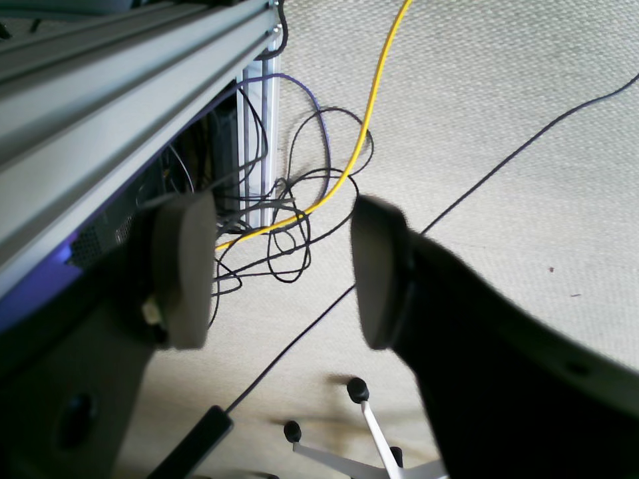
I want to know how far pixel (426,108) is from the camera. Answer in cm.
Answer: About 65.4 centimetres from the camera.
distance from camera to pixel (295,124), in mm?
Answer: I'd estimate 681 millimetres.
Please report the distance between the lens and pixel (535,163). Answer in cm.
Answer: That's 69.7 centimetres.
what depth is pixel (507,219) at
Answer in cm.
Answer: That's 76.6 centimetres.
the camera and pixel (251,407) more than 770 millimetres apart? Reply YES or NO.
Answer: YES.
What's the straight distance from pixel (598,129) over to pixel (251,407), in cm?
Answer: ~113.5 centimetres
